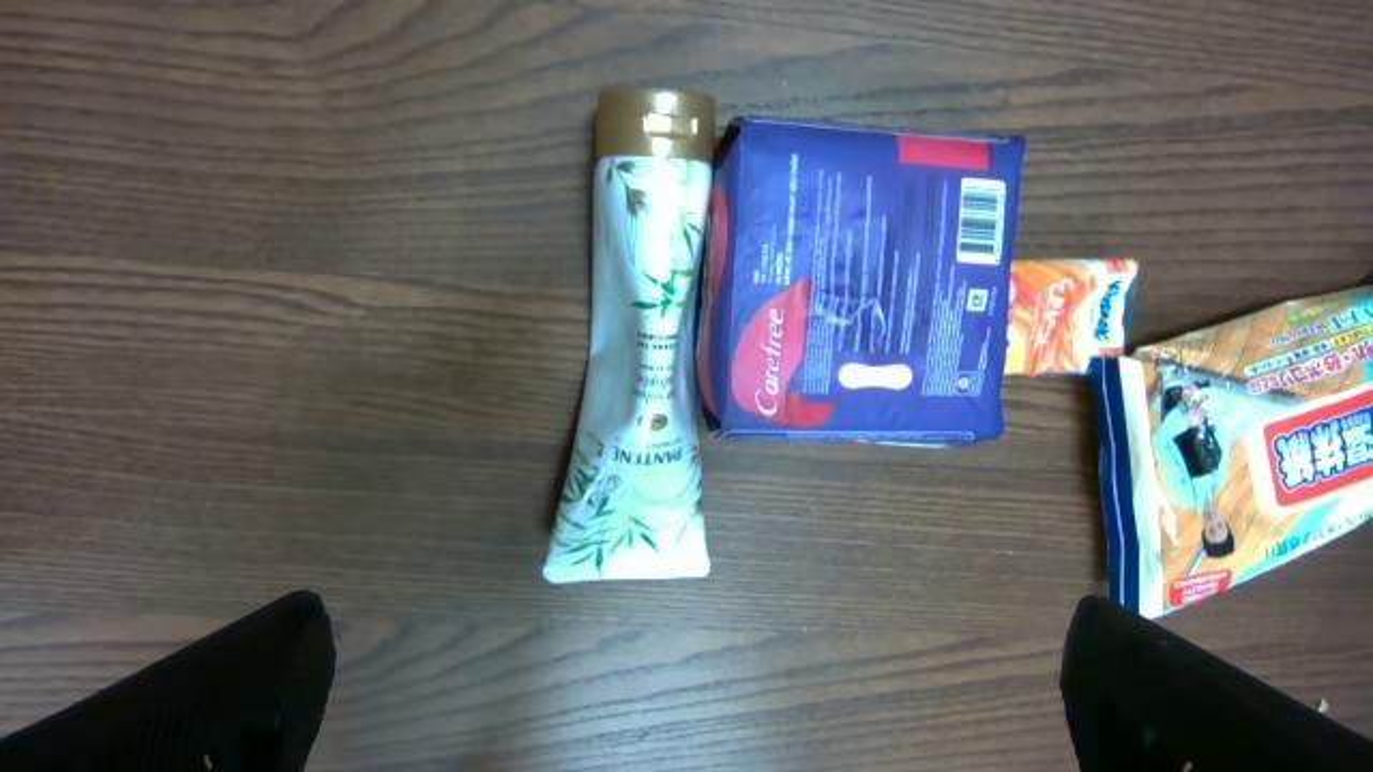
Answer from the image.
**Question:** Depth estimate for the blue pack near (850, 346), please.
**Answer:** approx. 10.7in

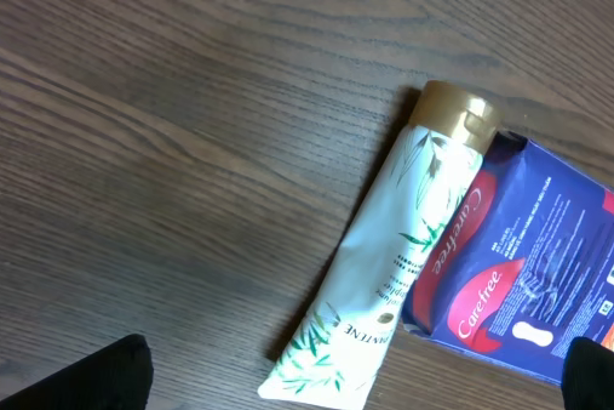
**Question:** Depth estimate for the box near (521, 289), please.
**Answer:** approx. 8.5in

